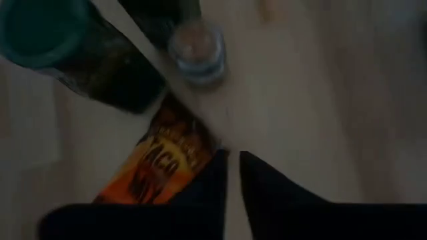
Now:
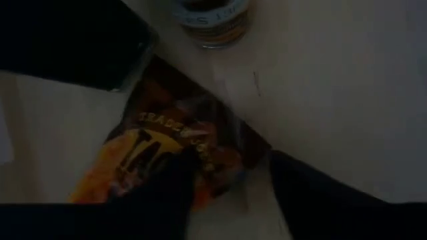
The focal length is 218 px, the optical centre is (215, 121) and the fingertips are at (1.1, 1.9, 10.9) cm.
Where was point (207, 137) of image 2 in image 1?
[194, 144]
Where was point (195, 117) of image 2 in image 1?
[189, 131]
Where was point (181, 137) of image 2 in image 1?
[179, 143]
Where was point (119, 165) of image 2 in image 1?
[142, 156]
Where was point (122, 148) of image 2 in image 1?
[145, 147]
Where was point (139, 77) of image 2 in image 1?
[159, 105]
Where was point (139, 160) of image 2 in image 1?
[151, 154]
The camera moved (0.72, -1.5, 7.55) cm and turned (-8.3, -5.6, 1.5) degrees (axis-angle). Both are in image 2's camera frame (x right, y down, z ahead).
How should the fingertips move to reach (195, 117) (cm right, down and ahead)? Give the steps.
Same point in image 1: (189, 131)
Lens distortion: small
Without the rotation = (189, 131) rotated by (8.3, 5.6, -1.5) degrees = (210, 100)
Disparity in y = 100 − 117 = -17 px
Pixels from centre = 100 − 121 = -21 px
Depth = (focal length × move down − pixels from centre × move ahead) ÷ disparity = (218 × (-1.5) − (-21) × 7.55) ÷ (-17) = (-327 − (-158.55)) ÷ (-17) = -168.45 ÷ (-17) = 9.9 cm
Right of the camera = (x − centre x) × depth ÷ focal length = (195 − 215) × 9.9 ÷ 218 = -0.9 cm
Down from the camera = (y − centre y) × depth ÷ focal length = (117 − 121) × 9.9 ÷ 218 = -0.2 cm
From the fingertips = (right, down, depth) − fingertips = (-0.9, -0.2, 9.9) − (1.1, 1.9, 10.9) = (-2.0, -2.1, -1.0) cm
Between the fingers? no
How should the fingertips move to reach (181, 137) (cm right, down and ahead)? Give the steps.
Same point in image 1: (179, 143)
Lens distortion: small
Without the rotation = (179, 143) rotated by (8.3, 5.6, -1.5) degrees = (201, 112)
Disparity in y = 112 − 137 = -25 px
Pixels from centre = 112 − 121 = -9 px
Depth = (focal length × move down − pixels from centre × move ahead) ÷ disparity = (218 × (-1.5) − (-9) × 7.55) ÷ (-25) = (-327 − (-67.95)) ÷ (-25) = -259.05 ÷ (-25) = 10.4 cm
Right of the camera = (x − centre x) × depth ÷ focal length = (181 − 215) × 10.4 ÷ 218 = -1.6 cm
Down from the camera = (y − centre y) × depth ÷ focal length = (137 − 121) × 10.4 ÷ 218 = 0.8 cm
From the fingertips = (right, down, depth) − fingertips = (-1.6, 0.8, 10.4) − (1.1, 1.9, 10.9) = (-2.7, -1.1, -0.5) cm
Between the fingers? maybe
